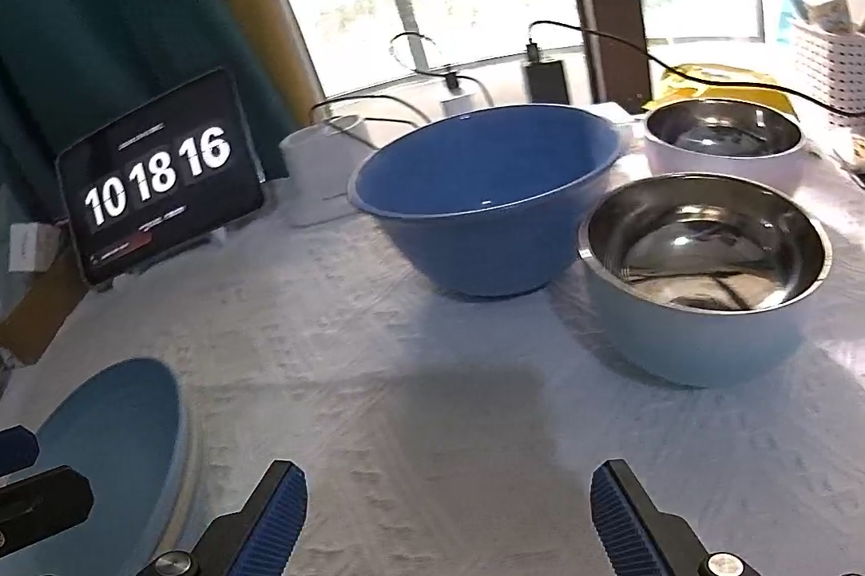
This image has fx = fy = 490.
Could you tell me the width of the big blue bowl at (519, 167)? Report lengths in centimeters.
11.4 centimeters
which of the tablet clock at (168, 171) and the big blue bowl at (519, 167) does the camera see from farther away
the tablet clock
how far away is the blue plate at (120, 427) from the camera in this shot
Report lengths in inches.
10.7 inches
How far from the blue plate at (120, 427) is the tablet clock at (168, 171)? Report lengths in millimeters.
311 millimeters
